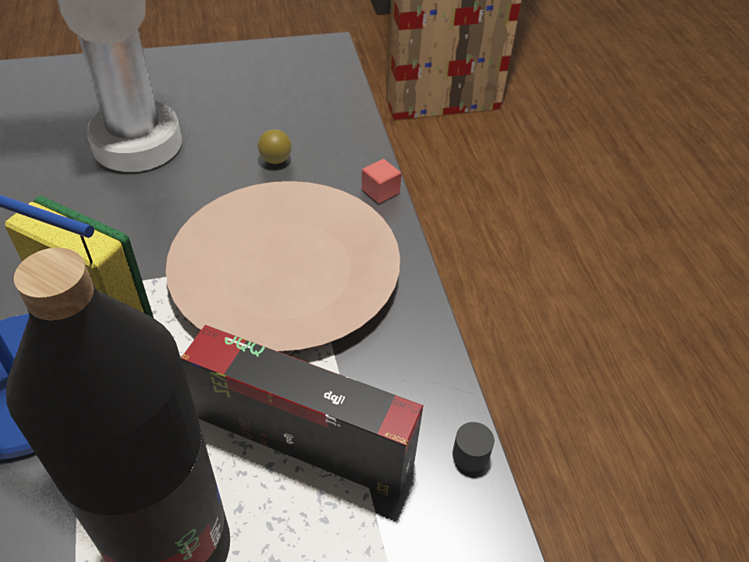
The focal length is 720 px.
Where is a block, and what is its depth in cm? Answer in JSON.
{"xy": [381, 180], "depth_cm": 79.9}
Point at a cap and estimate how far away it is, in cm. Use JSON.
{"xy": [473, 446], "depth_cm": 58.8}
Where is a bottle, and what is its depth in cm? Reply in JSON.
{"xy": [113, 418], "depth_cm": 35.1}
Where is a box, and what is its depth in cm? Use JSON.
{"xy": [303, 410], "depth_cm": 54.1}
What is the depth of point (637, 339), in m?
1.575
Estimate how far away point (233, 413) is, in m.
0.591
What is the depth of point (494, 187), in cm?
189.7
